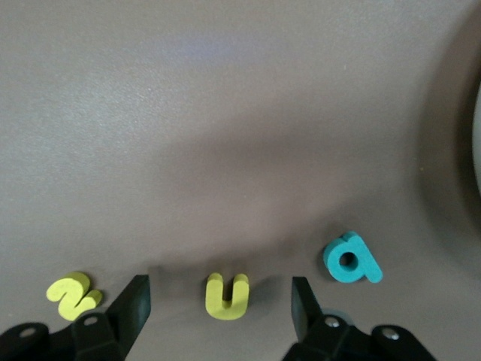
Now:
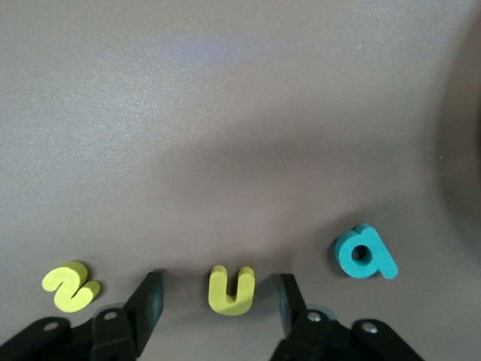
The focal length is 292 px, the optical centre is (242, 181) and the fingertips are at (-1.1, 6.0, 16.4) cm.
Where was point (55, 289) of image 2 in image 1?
[59, 299]
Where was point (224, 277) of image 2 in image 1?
[220, 283]
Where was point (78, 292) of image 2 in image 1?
[81, 302]
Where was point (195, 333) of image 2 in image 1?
[192, 337]
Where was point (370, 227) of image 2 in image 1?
[356, 235]
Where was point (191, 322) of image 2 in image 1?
[188, 326]
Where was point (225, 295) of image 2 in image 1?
[221, 301]
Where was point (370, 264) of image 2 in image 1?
[356, 269]
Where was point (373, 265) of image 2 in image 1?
[360, 271]
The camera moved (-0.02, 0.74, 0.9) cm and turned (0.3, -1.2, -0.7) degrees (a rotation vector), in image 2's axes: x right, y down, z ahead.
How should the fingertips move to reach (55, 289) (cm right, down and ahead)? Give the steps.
In image 1: (59, 299)
Lens distortion: small
With the camera's turn undone = (59, 299) rotated by (-0.3, 1.2, 0.7) degrees = (66, 297)
Disparity in x = 66 - 55 = 11 px
Pixels from centre = 66 - 242 = -176 px
Depth = (focal length × move right - pixels from centre × move ahead) / disparity = (292 × (-0.02) - (-176) × 0.9) / 11 = (-5.84 - (-158.4)) / 11 = 152.56 / 11 = 13.9 cm
Right of the camera ≈ -9.1 cm
Down from the camera ≈ 5.2 cm
Offset = (right, down, depth) - fingertips = (-9.1, 5.2, 13.9) - (-1.1, 6.0, 16.4) = (-8.0, -0.8, -2.5) cm
Between the fingers? no
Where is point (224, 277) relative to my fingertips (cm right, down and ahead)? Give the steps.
In image 1: (220, 283)
Lens distortion: small
With the camera's turn undone = (220, 283) rotated by (-0.3, 1.2, 0.7) degrees = (225, 284)
Disparity in y = 284 - 277 = 7 px, too small to triangulate
Depth ≈ 14.7 cm
Right of the camera = (x - centre x) × depth / focal length = (224 - 242) × 14.7 / 292 = -0.9 cm
Down from the camera = (y - centre y) × depth / focal length = (277 - 181) × 14.7 / 292 = 4.8 cm
Offset = (right, down, depth) - fingertips = (-0.9, 4.8, 14.7) - (-1.1, 6.0, 16.4) = (0.2, -1.2, -1.7) cm
Between the fingers? maybe
